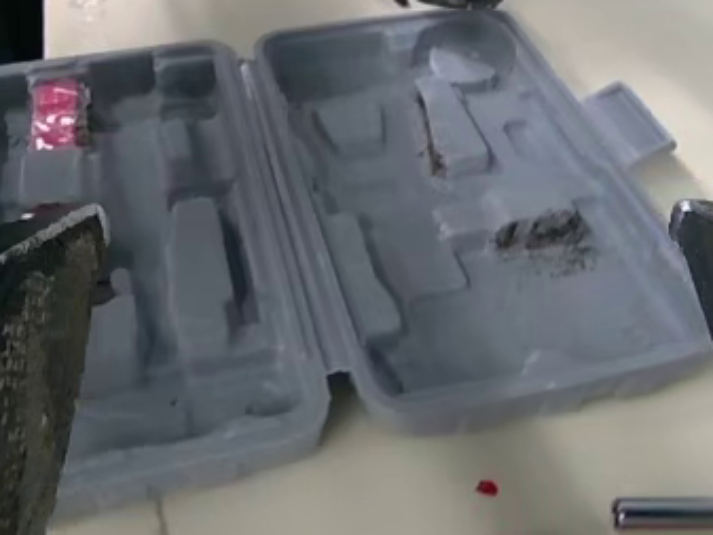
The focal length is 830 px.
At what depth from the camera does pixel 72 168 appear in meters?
0.30

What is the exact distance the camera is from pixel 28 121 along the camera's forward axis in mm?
337

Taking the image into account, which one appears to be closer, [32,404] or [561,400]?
[32,404]

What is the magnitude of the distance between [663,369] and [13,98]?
0.894 feet

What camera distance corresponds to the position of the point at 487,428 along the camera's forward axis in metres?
0.25

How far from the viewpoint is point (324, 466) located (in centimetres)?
24.2

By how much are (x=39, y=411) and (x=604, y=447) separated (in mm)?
199

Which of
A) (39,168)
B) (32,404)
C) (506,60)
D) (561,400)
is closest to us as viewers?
(32,404)

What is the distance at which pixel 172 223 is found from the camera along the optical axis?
0.28 m

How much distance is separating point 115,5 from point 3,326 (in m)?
0.38

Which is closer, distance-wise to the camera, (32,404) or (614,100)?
(32,404)

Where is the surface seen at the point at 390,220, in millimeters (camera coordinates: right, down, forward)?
(11, -17, 295)

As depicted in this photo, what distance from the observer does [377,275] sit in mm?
277

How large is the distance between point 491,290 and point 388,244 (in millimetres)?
39

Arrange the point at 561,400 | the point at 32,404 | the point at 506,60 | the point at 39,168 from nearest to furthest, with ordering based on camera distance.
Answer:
1. the point at 32,404
2. the point at 561,400
3. the point at 39,168
4. the point at 506,60

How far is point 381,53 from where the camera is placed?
35.8 centimetres

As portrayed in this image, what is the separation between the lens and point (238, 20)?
15.60 inches

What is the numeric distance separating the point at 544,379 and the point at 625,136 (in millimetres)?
116

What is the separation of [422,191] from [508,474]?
0.11m

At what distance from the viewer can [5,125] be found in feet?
1.11

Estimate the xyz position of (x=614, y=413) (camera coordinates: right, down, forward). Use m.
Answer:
(0.075, 0.042, 0.253)

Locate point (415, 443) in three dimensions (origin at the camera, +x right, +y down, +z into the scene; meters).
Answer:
(0.017, 0.050, 0.247)
